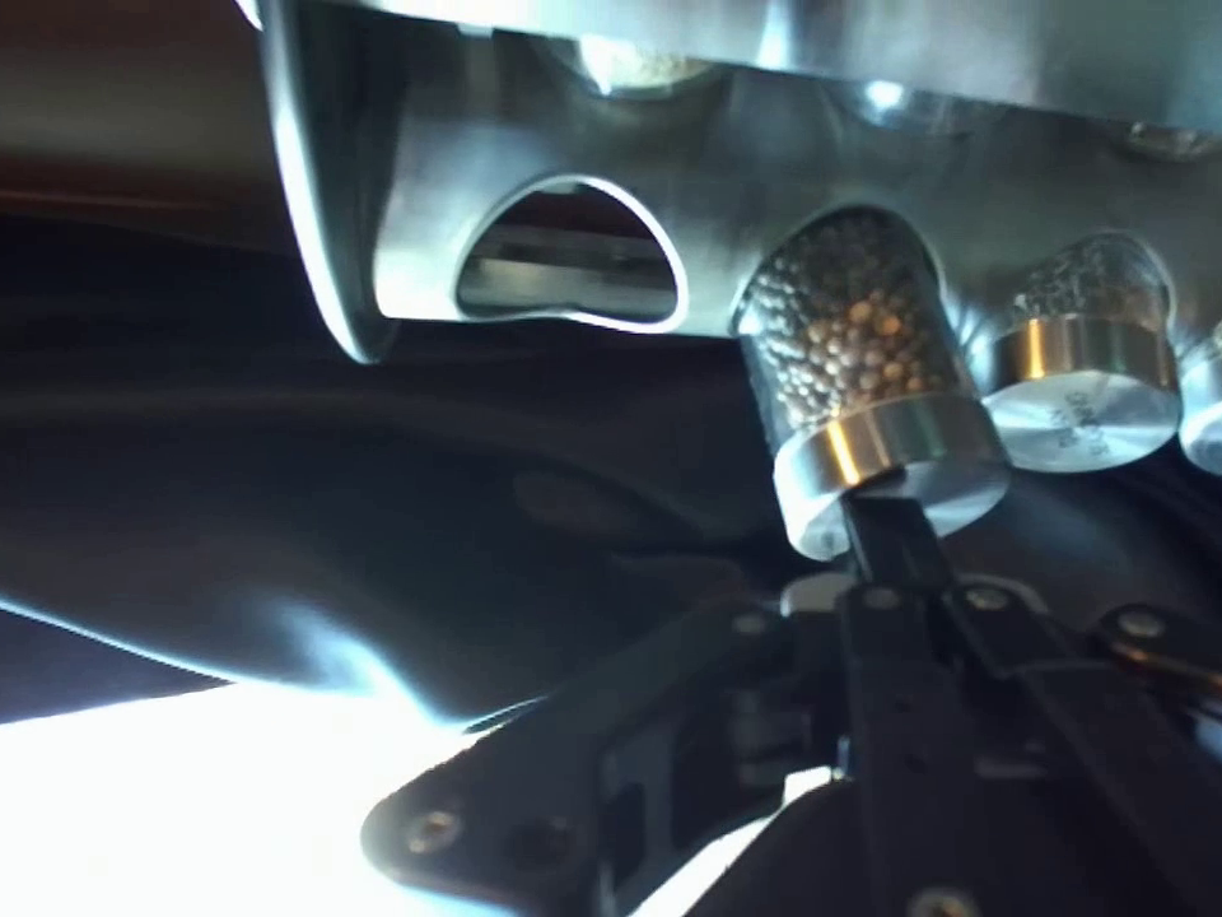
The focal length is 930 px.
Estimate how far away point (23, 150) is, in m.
0.541
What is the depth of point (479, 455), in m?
0.367
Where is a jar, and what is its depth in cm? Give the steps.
Location: (877, 424)
Edges: (760, 407), (959, 354)
Size in the image = sqrt((959 - 760)^2 + (407 - 354)^2) = 206 px
Real size ≈ 3.7 cm
Depth = focal length * real size / size in the image = 930 * 3.7 / 206 = 16.7 cm
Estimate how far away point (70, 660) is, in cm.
36.9
